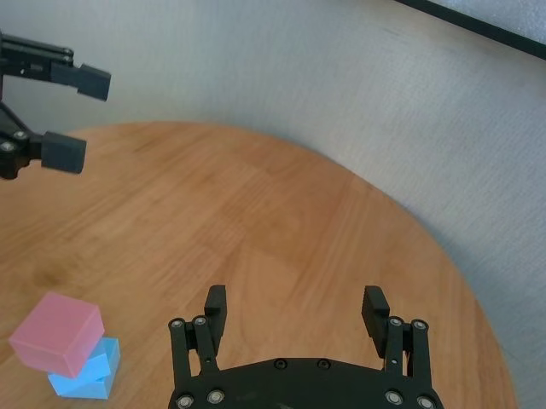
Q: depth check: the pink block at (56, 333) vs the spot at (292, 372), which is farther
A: the pink block at (56, 333)
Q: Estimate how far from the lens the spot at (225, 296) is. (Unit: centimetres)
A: It's about 15.7 cm away.
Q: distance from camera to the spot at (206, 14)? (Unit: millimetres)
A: It's 599 mm away.
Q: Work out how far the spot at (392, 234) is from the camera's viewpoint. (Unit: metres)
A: Roughly 0.452 m from the viewpoint.
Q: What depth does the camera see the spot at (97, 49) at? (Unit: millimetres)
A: I'd estimate 874 mm.
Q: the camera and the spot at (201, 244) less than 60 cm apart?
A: yes
